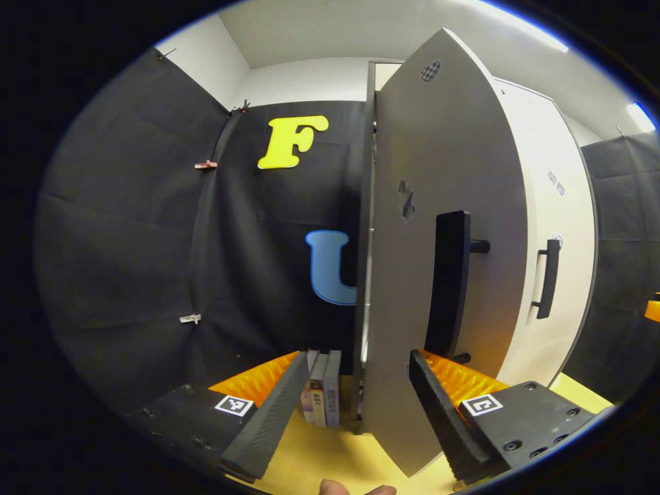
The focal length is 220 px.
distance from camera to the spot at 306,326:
84.2 centimeters.
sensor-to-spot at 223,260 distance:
83.8 centimeters.
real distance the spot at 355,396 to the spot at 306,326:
48.6 centimeters.
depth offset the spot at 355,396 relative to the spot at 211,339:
-42.5 centimeters.
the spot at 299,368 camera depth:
12.0 centimeters.
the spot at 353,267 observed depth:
83.1 centimeters.
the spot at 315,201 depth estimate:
84.2 centimeters.
